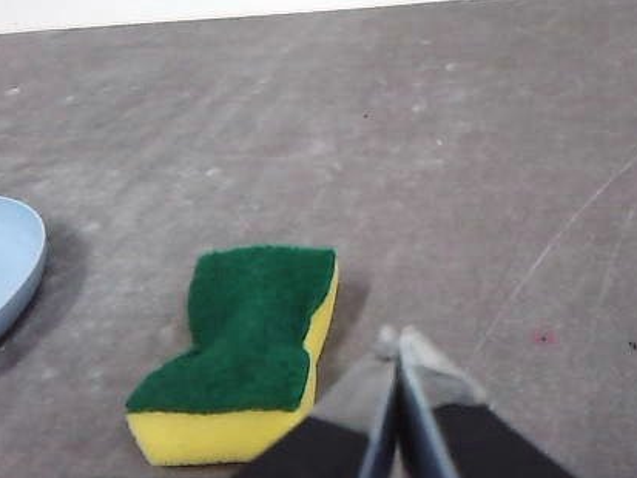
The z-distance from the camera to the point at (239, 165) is 48.7 cm.
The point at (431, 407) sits 9.8 cm from the camera.
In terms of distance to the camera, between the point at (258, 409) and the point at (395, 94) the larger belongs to the point at (395, 94).
